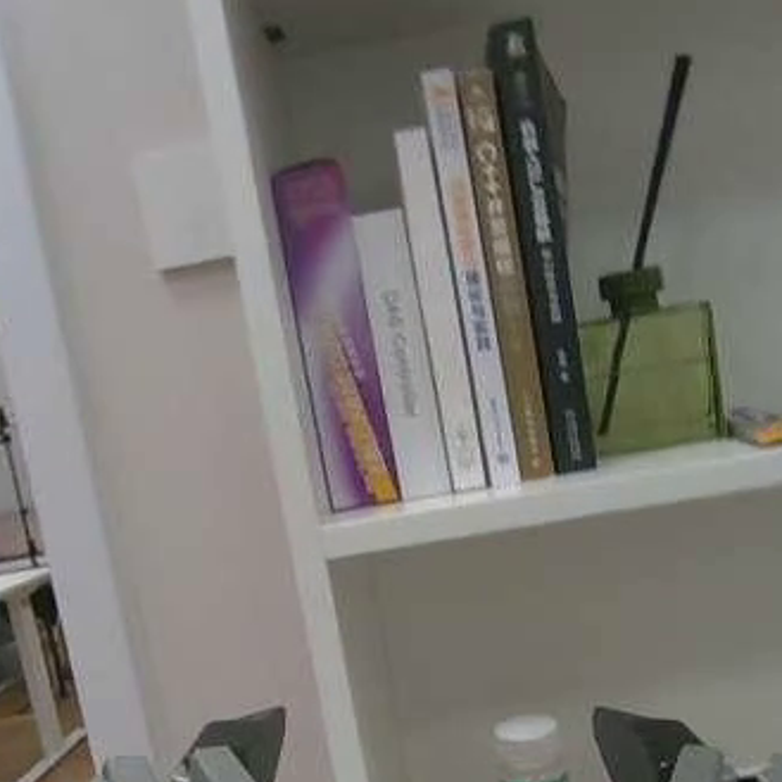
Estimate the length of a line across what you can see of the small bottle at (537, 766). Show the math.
True span: about 3.8 cm
Edge pixels: (499, 772), (563, 763)
Span in pixels = sqrt((563 - 499)^2 + (772 - 763)^2) = 65 px
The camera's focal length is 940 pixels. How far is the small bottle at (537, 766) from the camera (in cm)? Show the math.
Depth = focal length * true span / span in pixels = 940 * 3.8 / 65 = 55.0 cm
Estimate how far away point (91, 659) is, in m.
0.777
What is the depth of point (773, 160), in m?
0.701
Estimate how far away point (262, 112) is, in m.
0.558
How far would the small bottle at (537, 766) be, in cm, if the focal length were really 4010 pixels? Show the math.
Depth = focal length * true span / span in pixels = 4010 * 3.8 / 65 = 234.4 cm
